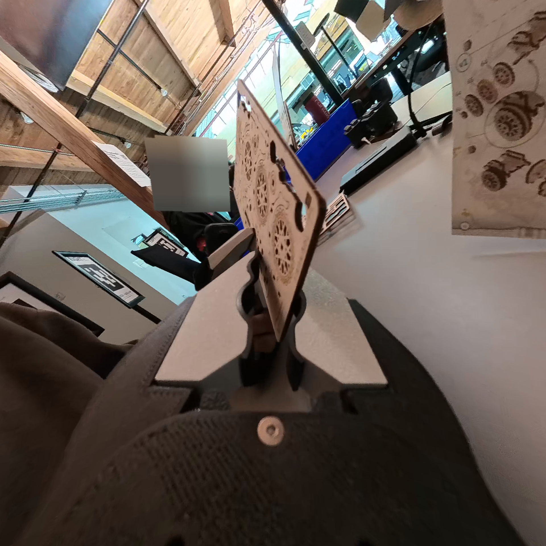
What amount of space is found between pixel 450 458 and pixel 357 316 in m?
0.044

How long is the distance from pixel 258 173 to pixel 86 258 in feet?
3.755

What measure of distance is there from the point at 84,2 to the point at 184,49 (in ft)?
11.665

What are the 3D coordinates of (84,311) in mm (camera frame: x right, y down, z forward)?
(-3042, 617, 3693)

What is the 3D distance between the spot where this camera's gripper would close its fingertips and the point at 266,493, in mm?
124

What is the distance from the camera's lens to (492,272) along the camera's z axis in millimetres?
138

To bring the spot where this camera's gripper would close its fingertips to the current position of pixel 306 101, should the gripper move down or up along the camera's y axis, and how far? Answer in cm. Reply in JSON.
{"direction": "up", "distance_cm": 68.2}

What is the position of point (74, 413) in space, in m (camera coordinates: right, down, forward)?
(-0.222, 0.157, 0.255)

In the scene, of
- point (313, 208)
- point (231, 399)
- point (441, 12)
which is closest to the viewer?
point (313, 208)

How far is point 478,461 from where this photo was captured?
9.2cm

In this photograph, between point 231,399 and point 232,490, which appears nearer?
point 232,490

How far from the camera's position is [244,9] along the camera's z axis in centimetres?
458.8

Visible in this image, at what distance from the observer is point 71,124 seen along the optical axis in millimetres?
1638

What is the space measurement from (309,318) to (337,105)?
173.2cm

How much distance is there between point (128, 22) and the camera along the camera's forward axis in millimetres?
3050

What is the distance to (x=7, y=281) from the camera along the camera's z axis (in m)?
0.678

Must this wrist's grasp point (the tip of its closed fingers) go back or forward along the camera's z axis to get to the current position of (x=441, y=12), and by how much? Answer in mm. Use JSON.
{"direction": "forward", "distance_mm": 22}

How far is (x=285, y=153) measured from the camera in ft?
0.298

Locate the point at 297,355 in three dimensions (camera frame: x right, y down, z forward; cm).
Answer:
(0.8, 2.6, 7.2)

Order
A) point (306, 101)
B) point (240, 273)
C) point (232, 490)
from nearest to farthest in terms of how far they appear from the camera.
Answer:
point (232, 490) → point (240, 273) → point (306, 101)

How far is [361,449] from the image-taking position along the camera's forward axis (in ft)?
0.155

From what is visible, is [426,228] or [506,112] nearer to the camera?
[506,112]

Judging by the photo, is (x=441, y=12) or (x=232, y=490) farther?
(x=441, y=12)

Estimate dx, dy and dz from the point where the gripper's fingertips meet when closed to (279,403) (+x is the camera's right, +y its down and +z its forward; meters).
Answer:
(0.006, 0.127, 0.044)

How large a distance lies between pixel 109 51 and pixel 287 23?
341.2cm

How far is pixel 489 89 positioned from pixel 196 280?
24.2cm

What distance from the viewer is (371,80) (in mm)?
2537
